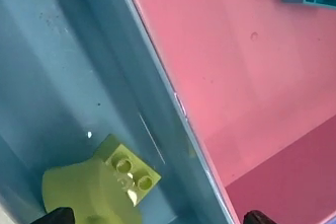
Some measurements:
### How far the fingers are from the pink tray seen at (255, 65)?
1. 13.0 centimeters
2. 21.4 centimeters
1. 13.0 centimeters

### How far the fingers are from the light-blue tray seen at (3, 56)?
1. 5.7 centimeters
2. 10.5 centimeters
2. 10.5 centimeters

